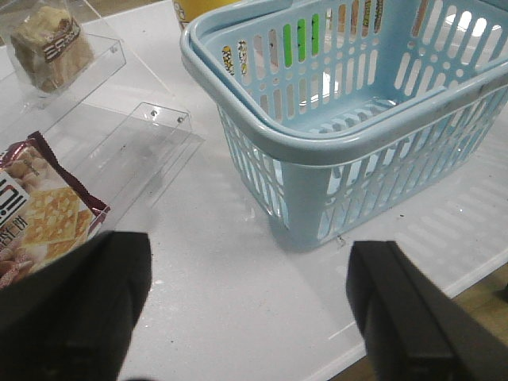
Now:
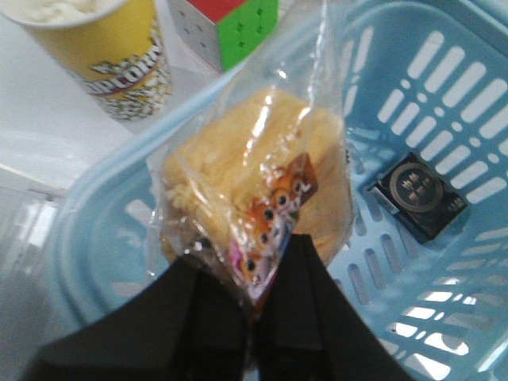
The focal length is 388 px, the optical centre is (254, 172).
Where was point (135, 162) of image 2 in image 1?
[234, 13]
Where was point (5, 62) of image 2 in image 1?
[139, 57]
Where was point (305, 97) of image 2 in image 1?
out of view
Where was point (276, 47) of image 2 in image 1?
out of view
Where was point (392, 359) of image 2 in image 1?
on the gripper
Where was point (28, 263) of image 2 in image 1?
[126, 153]
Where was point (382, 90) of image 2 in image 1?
[396, 57]
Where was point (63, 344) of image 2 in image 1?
on the gripper
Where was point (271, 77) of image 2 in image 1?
out of view
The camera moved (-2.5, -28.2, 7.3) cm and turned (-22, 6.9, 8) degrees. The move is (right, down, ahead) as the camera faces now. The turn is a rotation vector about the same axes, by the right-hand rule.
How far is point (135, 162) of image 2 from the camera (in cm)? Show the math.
In image 1: (234, 13)
Lens distortion: small
Without the rotation = (234, 13) rotated by (22, -6.9, -8) degrees = (131, -202)
Parallax in y = -202 - 162 = -364 px
Pixels from centre = -202 - 172 = -374 px
Depth = (focal length × move down - pixels from centre × move ahead) / parallax = (388 × (-28.2) - (-374) × 7.3) / (-364) = (-10941.6 - (-2730.2)) / (-364) = -8211.4 / (-364) = 22.6 cm
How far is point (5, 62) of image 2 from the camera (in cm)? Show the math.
In image 1: (139, 57)
Lens distortion: small
Without the rotation = (139, 57) rotated by (22, -6.9, -8) degrees = (21, -121)
Parallax in y = -121 - 62 = -183 px
Pixels from centre = -121 - 172 = -293 px
Depth = (focal length × move down - pixels from centre × move ahead) / parallax = (388 × (-28.2) - (-293) × 7.3) / (-183) = (-10941.6 - (-2138.9)) / (-183) = -8802.7 / (-183) = 48.1 cm
